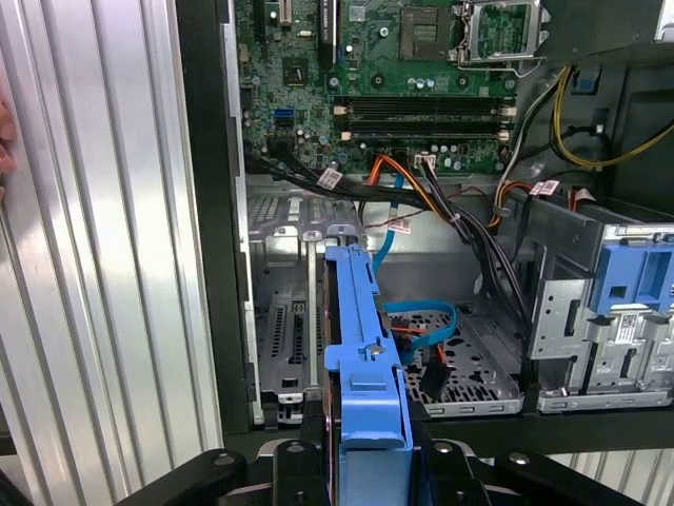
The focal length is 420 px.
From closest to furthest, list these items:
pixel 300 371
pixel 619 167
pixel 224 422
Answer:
pixel 224 422 < pixel 300 371 < pixel 619 167

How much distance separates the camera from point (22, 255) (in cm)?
41.0

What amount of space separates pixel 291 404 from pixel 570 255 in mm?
230

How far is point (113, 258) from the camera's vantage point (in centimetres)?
41.8

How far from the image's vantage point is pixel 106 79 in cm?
36.4

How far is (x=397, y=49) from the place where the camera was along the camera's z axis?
35.6 cm

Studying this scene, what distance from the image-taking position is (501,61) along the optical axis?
1.176ft

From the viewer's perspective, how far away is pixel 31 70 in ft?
1.174

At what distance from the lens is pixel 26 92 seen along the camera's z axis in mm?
363

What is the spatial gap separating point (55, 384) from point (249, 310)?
1.123 feet

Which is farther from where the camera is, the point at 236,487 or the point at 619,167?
the point at 619,167

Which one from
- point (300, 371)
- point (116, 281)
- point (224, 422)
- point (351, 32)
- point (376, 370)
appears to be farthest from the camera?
point (116, 281)

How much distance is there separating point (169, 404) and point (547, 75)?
0.523m

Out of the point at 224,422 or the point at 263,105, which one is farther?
the point at 263,105

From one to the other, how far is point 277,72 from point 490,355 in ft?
1.010

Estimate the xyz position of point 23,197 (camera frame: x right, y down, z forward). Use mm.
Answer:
(-296, -58, 392)

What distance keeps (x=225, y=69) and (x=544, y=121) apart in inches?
12.26

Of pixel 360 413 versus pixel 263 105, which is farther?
pixel 263 105

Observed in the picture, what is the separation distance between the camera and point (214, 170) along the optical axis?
8.88 inches

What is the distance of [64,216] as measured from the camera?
15.75 inches

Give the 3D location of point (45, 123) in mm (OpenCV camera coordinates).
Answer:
(-261, -122, 372)

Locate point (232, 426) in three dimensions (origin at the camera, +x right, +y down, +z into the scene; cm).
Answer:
(-7.0, 11.4, 28.3)

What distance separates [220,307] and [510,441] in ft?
0.758
